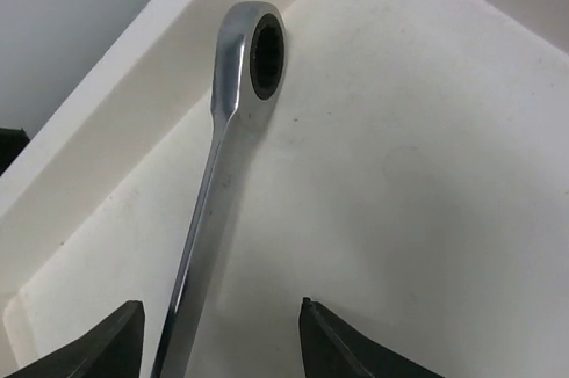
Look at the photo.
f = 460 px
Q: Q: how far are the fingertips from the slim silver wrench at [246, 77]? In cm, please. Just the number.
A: 8.0
